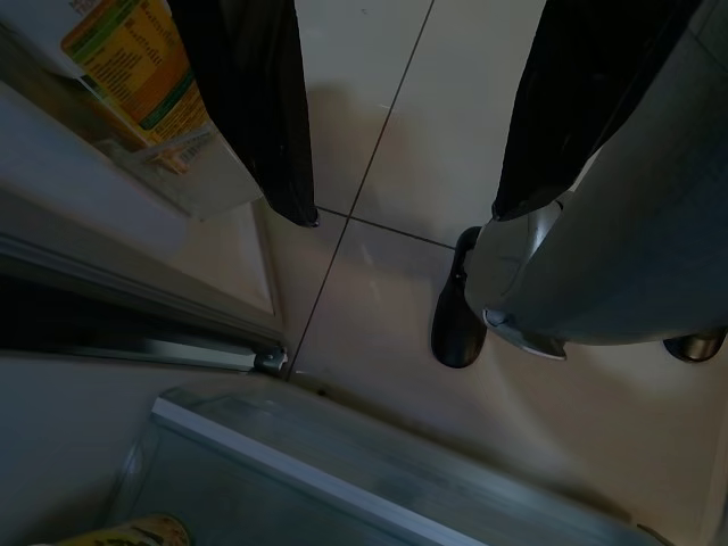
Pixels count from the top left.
Distance of the point at x=69, y=109 from the lens?
(1) 24 cm
(2) 63 cm
(3) 39 cm
1
How much distance lies between the point at x=631, y=100 and the point at x=139, y=90, point to point?
(1) 44 cm
(2) 25 cm
2
Between the point at x=69, y=109 and the point at x=88, y=57, how far is it (centimeters)? Round it.
4 cm
Which object has the greater depth, the point at x=527, y=207 or the point at x=631, y=100?
(1) the point at x=631, y=100
(2) the point at x=527, y=207
2
How far would I have to move to get from the point at x=189, y=519 to the point at x=527, y=207 in a straight line?
(1) 8 cm
(2) 30 cm
(3) 16 cm
(4) 59 cm
2
What is the distance between the camera and the point at x=189, y=519?
(1) 136 cm
(2) 29 cm
(3) 63 cm
2
Give the depth of the point at x=139, y=90 relative to the camera.
(1) 35 cm
(2) 24 cm
(3) 50 cm
(4) 72 cm
2
How far is the point at x=88, y=57 from me, looking through this camera?
(1) 79 cm
(2) 33 cm
(3) 21 cm
(4) 51 cm
3
